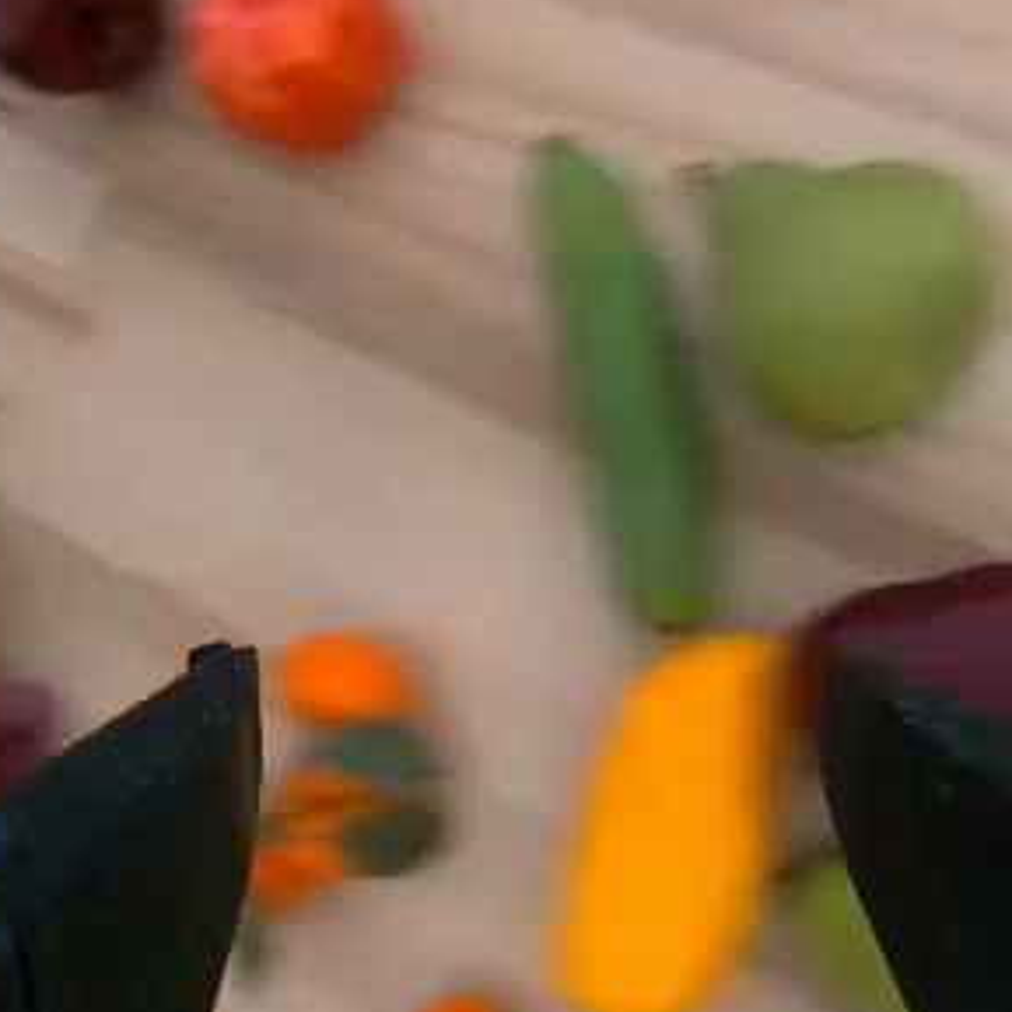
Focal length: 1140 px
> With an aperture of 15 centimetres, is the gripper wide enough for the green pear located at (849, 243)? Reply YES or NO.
YES.
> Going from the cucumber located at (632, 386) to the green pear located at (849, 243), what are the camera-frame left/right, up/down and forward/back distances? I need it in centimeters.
Right by 4.9 centimetres / up by 3.3 centimetres / back by 5.0 centimetres.
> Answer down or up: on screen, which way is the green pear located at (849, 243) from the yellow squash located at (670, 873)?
Up.
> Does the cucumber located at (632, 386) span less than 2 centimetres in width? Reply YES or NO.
NO.
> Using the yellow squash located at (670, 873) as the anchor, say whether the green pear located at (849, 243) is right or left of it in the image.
Right.
